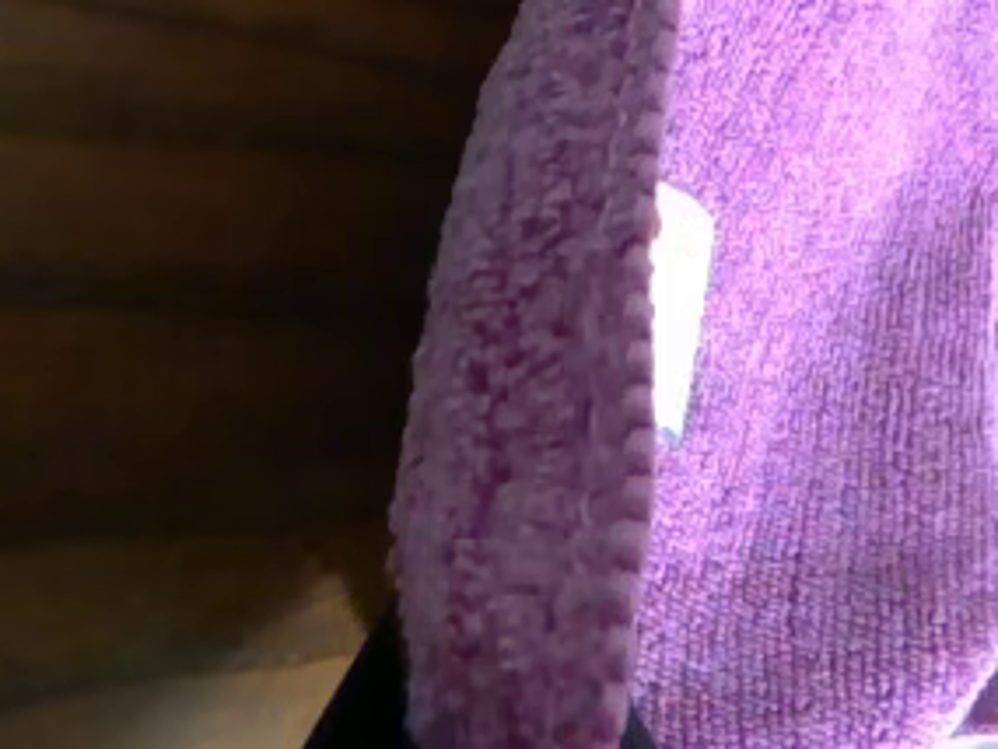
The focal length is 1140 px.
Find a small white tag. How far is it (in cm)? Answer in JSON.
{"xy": [688, 229], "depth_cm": 13.1}
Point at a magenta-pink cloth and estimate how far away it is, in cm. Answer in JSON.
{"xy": [922, 22], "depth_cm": 16.8}
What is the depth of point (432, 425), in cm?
8.7
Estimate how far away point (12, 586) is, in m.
0.080
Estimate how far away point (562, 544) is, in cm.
7.3
